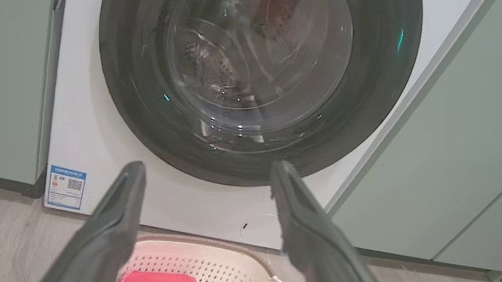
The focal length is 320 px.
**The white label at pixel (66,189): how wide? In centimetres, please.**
7.1 cm

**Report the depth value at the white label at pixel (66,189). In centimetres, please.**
67.4 cm

